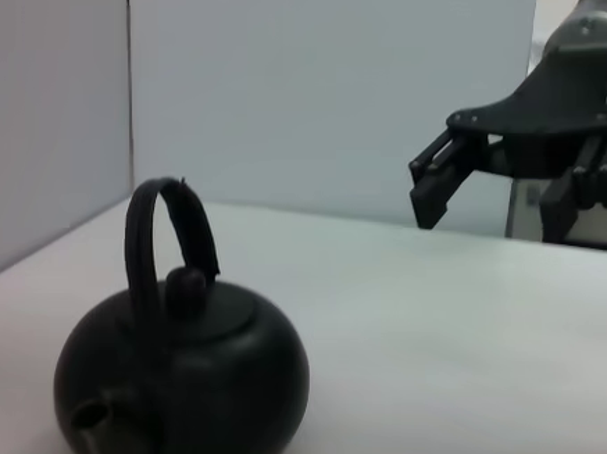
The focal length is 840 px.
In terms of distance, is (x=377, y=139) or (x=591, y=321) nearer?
(x=591, y=321)

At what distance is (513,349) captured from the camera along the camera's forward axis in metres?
0.602

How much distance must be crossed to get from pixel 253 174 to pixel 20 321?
32.6 cm

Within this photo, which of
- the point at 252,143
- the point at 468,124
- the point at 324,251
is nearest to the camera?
the point at 468,124

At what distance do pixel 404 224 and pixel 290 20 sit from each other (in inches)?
9.30

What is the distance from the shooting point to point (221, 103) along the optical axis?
0.863 metres

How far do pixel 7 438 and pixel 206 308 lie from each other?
0.473 ft

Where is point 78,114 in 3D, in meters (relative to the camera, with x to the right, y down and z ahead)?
(-0.208, -0.104, 0.789)

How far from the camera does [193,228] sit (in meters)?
0.469

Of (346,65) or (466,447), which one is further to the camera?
(346,65)

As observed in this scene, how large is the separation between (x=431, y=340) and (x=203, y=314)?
9.08 inches

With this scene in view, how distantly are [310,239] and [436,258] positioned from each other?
0.122 meters

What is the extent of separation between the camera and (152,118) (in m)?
0.888

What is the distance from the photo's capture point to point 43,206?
29.90 inches

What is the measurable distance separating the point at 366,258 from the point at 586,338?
0.213 m

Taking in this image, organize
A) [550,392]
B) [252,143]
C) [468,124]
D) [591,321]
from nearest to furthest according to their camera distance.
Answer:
[468,124] → [550,392] → [591,321] → [252,143]

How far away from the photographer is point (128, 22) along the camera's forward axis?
853 mm

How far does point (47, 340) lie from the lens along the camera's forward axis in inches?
23.43

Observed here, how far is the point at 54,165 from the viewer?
0.766 meters

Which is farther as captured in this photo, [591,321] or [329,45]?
[329,45]

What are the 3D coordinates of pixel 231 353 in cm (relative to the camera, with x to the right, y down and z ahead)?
(-3.5, 6.2, 41.5)

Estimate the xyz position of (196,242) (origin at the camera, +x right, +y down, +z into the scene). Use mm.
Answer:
(-59, 8, 473)

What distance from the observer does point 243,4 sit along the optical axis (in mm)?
821
